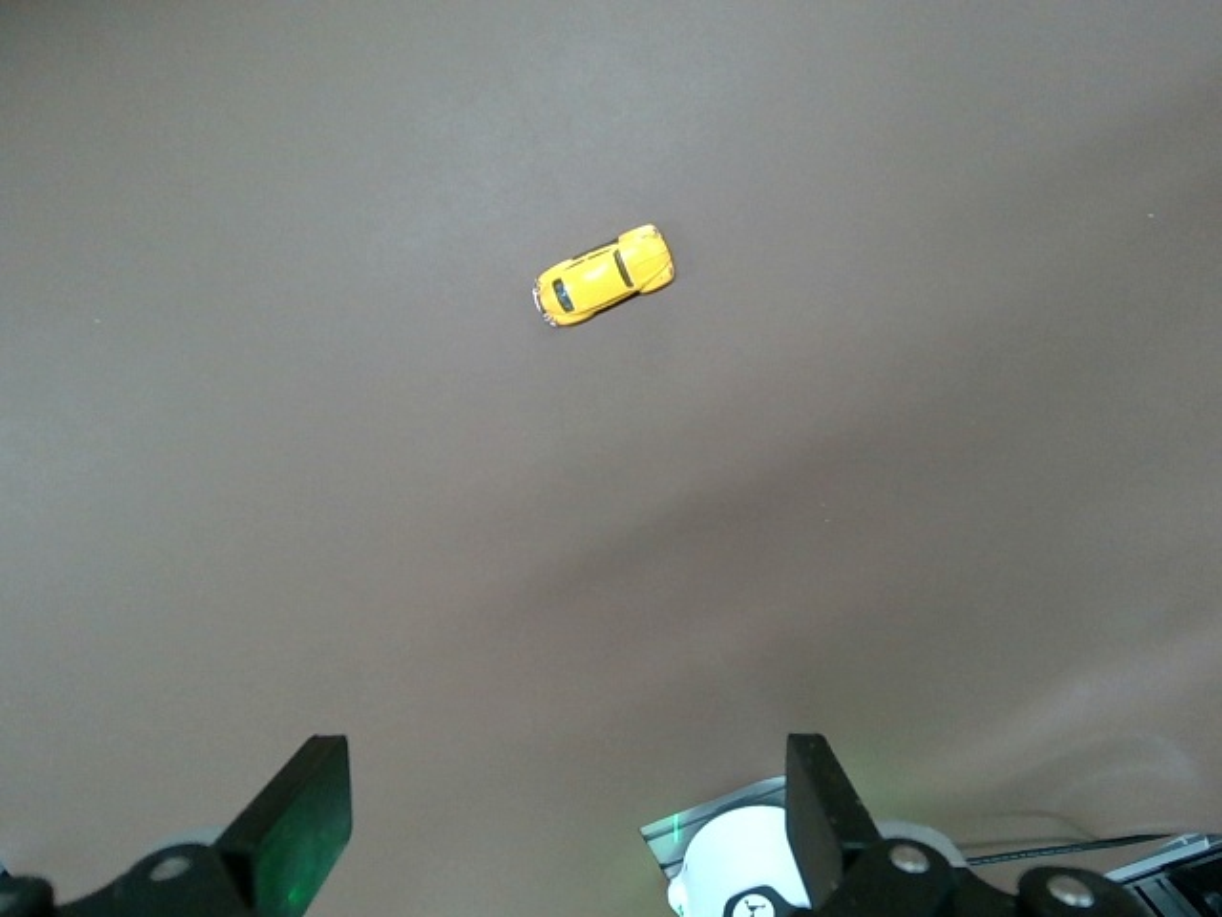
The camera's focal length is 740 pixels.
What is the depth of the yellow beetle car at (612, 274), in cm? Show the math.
Actual span ≈ 10.9 cm
Endpoints: (539, 308), (667, 249)
Span in pixels = √((667 - 539)² + (308 - 249)²) = 141 px
Depth = focal length × actual span / span in pixels = 740 × 10.9 / 141 = 57.2 cm
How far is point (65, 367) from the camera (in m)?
0.60
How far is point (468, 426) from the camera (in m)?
0.62
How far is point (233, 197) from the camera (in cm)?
56.6
